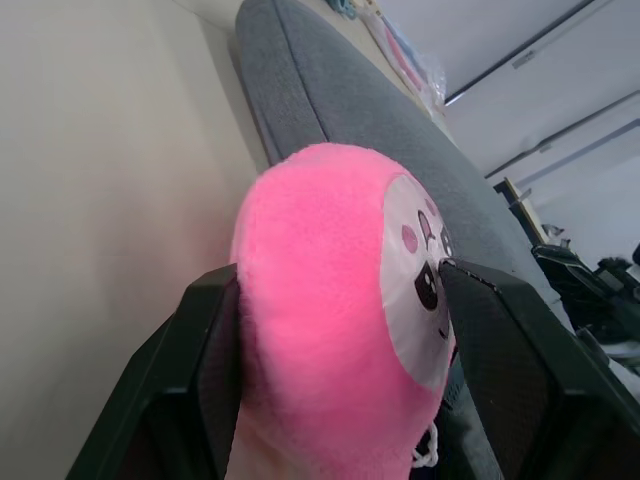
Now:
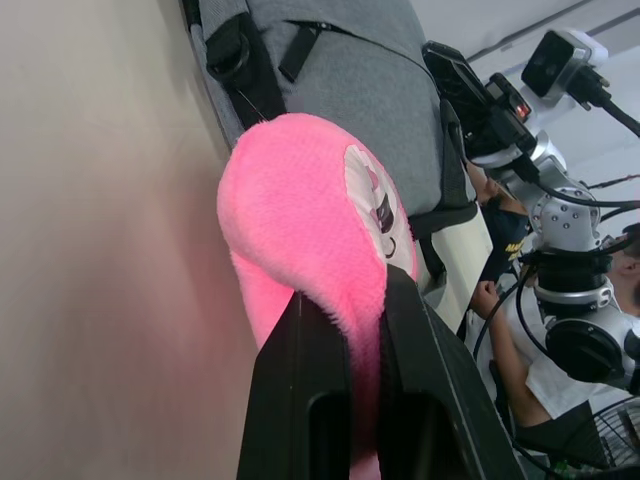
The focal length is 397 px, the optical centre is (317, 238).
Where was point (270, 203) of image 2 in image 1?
moved
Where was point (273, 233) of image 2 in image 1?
moved
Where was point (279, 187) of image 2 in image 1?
moved
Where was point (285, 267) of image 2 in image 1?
moved
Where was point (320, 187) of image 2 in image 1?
moved
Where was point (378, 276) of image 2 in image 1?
moved
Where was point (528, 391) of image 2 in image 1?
out of view
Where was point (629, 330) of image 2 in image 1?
out of view
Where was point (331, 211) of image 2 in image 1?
moved
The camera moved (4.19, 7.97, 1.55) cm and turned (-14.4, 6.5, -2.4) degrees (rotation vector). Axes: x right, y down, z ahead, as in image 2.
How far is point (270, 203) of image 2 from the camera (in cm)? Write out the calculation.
Same point in image 1: it moved, so can't triangulate
Estimated depth ≈ 7.4 cm
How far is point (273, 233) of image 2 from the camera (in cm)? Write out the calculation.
Same point in image 1: it moved, so can't triangulate
Estimated depth ≈ 7.1 cm
